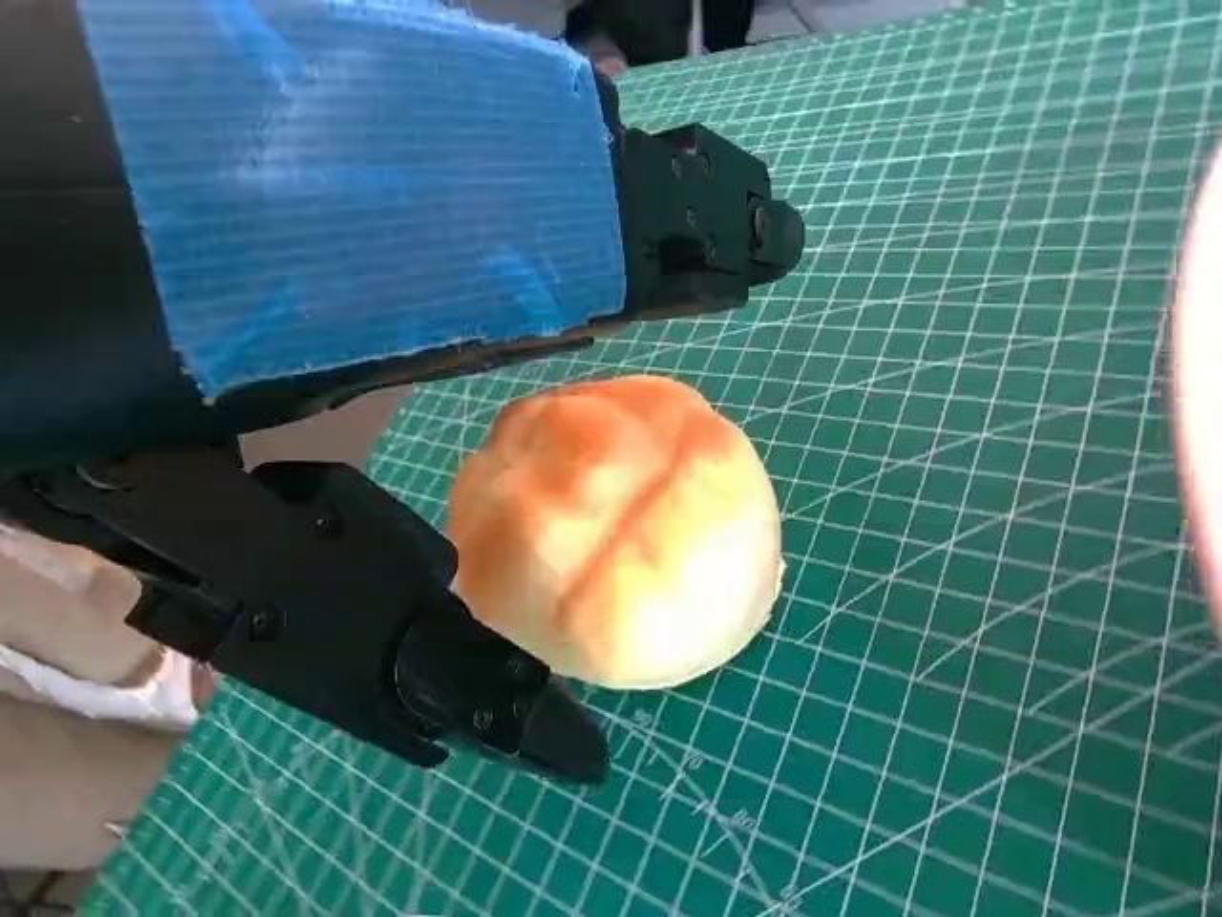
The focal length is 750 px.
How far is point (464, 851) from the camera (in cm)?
17.0
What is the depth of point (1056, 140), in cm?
20.8
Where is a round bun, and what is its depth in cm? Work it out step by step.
Location: (621, 526)
Edge pixels: (597, 378), (632, 688)
Apparent span = √((632 - 597)² + (688 - 378)²) = 312 px
Actual span ≈ 6.7 cm
Depth = focal length × actual span / apparent span = 750 × 6.7 / 312 = 16.1 cm
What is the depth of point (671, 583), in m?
0.143
